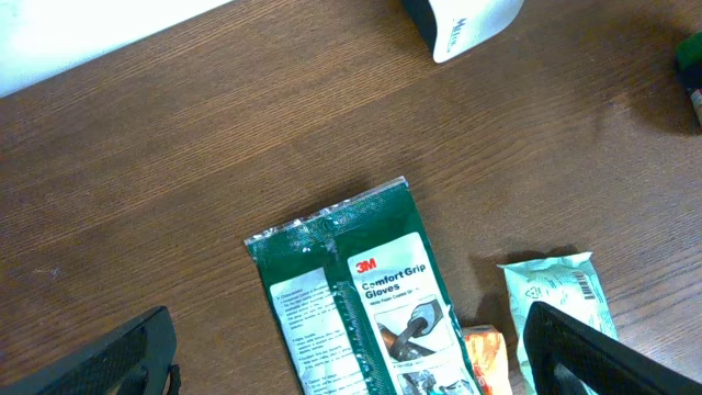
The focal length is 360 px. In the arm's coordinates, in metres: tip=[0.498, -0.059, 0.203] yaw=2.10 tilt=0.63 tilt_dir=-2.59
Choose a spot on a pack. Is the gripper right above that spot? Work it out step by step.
Pack: at (364, 314)
Where the gripper would land: (354, 282)
Offset right in the picture ≈ 0.008 m
Offset up in the picture ≈ -0.024 m
Picture right, in the arm's axes = (cos(yaw), sin(yaw)) = (cos(2.10), sin(2.10)) = (-0.505, 0.863)
Picture up, in the arm's axes = (-sin(yaw), cos(yaw)) = (-0.863, -0.505)
Move = offset right * picture right + offset up * picture up = 0.008 * (-0.505, 0.863) + (-0.024) * (-0.863, -0.505) = (0.017, 0.019) m
Target = tip + move = (0.498, -0.059) + (0.017, 0.019) = (0.515, -0.040) m
Length of the move = sqrt(0.017^2 + 0.019^2) = 0.025 m
Lined up (within 0.02 m)? 0.025 >= 0.02, so no
